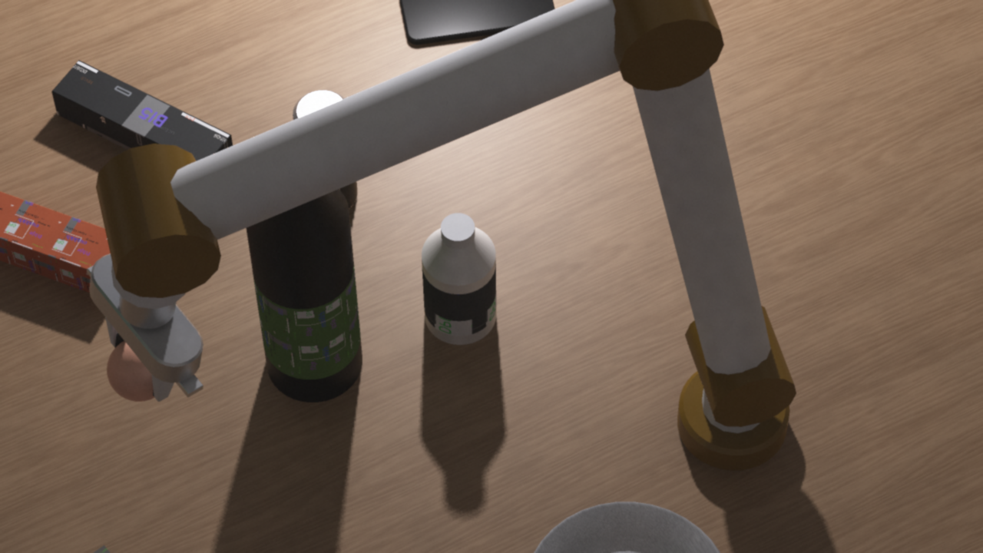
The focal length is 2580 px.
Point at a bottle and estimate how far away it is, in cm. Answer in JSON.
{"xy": [459, 281], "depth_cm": 228.9}
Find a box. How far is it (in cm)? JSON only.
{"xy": [131, 114], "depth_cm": 247.5}
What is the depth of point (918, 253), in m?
2.425
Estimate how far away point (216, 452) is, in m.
2.311
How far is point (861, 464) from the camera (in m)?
2.300
